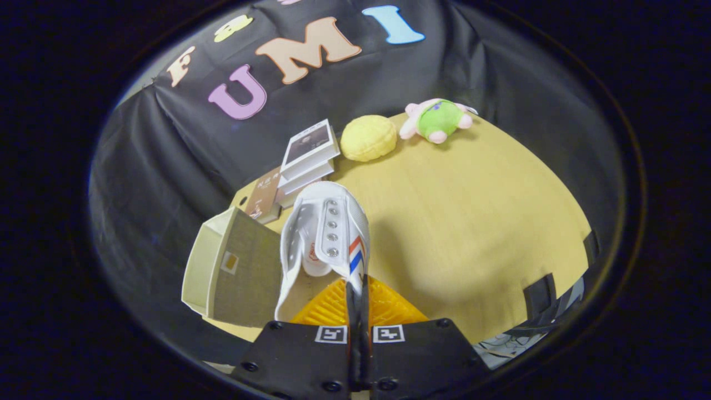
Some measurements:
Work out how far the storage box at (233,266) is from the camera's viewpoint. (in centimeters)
24.6 cm
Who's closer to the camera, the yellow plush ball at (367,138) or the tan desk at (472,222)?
The tan desk
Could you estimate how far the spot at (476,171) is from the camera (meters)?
0.337 m
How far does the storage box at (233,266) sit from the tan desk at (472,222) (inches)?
17.0 in
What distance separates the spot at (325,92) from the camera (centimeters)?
63.5 cm
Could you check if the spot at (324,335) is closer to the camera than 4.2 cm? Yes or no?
No
